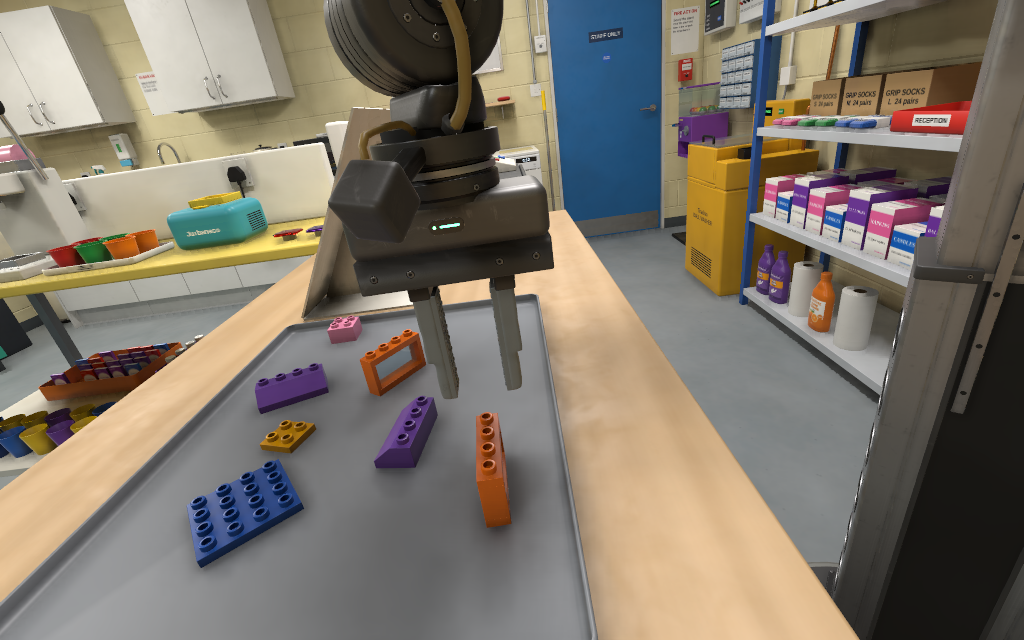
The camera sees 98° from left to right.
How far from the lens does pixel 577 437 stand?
0.35 metres

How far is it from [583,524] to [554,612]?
5.9cm

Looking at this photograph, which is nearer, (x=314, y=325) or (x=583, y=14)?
(x=314, y=325)

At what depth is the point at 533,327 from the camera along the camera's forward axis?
0.53 metres

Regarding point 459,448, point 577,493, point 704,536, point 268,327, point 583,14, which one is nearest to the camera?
point 704,536

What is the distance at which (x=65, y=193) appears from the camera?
136.7 cm

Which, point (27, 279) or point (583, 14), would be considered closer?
point (27, 279)

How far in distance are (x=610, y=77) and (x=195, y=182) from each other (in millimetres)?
3110

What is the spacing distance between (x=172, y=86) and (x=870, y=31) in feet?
13.69

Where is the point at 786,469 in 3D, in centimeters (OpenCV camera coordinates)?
(85.4, 46.5, 140.1)

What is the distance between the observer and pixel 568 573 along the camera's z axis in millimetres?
244

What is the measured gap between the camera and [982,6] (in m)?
1.48

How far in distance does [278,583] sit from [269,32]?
407.5 cm

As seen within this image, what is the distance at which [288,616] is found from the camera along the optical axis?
0.24 m

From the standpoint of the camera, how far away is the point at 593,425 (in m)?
0.36

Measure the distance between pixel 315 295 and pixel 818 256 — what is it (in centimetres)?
268.1

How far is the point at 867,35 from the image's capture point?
6.401 ft

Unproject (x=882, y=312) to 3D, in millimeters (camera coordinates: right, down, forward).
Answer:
(1639, -33, 1991)

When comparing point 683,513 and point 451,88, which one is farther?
point 683,513

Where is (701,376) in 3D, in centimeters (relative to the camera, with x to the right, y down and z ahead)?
(80.3, 24.0, 190.9)

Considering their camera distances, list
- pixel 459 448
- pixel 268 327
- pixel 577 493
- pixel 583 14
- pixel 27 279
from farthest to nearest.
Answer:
pixel 583 14
pixel 27 279
pixel 268 327
pixel 459 448
pixel 577 493

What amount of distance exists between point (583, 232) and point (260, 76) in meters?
2.73

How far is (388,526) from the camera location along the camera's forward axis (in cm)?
29.0
